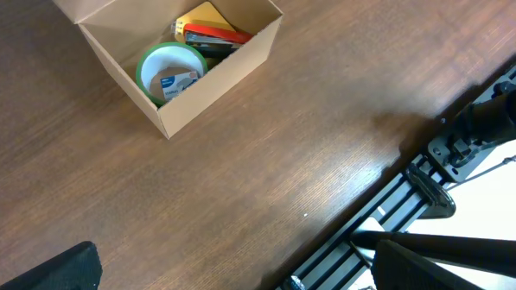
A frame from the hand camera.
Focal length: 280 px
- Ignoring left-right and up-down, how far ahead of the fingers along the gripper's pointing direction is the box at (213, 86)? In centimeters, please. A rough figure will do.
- 28 cm in the pointing direction.
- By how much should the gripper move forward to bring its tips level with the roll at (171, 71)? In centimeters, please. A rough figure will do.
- Around 33 cm forward.
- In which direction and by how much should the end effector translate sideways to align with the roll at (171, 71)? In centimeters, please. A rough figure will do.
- From here, 10 cm to the left.
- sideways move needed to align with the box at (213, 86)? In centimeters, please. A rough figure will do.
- That's 3 cm to the left.
